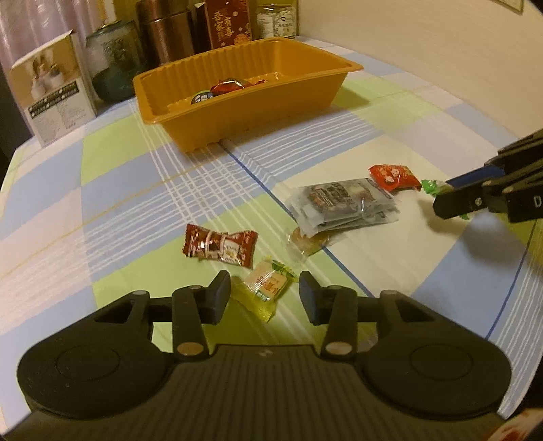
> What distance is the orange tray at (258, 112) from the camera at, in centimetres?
26.7 centimetres
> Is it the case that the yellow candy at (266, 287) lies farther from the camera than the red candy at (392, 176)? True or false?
False
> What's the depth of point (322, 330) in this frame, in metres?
0.146 metres
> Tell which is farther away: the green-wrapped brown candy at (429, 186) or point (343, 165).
Point (343, 165)
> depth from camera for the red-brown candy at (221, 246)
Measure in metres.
0.183 metres
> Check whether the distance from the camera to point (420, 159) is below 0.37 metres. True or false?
True
